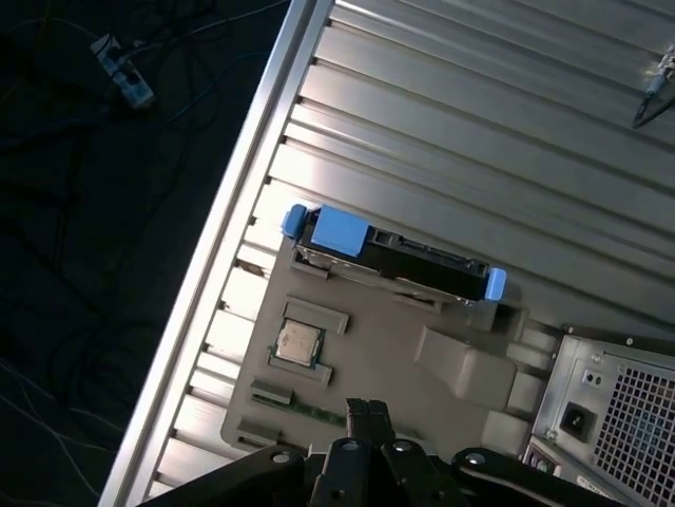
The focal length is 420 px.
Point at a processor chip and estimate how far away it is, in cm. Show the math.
Position in the image: (299, 338)
Edge pixels: (279, 337), (316, 348)
Span in the image = √((316 − 279)² + (348 − 337)²) = 39 px
Real span ≈ 3.3 cm
Distance from the camera = focal length × real span / span in the image = 420 × 3.3 / 39 = 35.5 cm
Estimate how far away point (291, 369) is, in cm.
35.1
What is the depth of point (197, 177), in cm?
117.5
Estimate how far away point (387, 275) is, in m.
0.22
